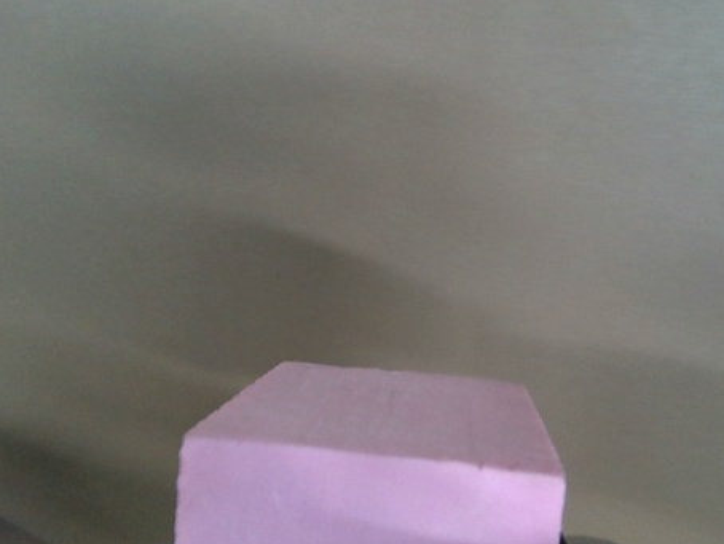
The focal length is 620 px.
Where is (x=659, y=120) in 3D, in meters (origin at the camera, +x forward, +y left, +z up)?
(0.219, -0.110, 0.056)

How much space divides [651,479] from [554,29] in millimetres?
197

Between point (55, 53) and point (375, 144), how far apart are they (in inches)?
5.20

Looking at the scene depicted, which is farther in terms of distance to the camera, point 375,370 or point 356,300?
point 356,300

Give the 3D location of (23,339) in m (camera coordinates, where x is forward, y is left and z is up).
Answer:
(0.305, 0.158, -0.031)

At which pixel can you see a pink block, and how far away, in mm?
[375,498], 103 mm

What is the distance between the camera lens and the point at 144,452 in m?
0.313

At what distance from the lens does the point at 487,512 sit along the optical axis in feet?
0.329

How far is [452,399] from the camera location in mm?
141

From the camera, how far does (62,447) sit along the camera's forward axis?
322 millimetres

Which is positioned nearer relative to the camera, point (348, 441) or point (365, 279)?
point (348, 441)

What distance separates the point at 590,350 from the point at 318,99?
151 millimetres

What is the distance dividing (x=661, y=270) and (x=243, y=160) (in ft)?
0.569

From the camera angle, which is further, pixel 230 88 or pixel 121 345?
pixel 121 345

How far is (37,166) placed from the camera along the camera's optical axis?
0.898ft

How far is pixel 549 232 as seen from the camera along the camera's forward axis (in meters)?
0.240

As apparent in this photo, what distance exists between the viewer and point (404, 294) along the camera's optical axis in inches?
10.26

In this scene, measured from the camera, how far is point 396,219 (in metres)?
0.251
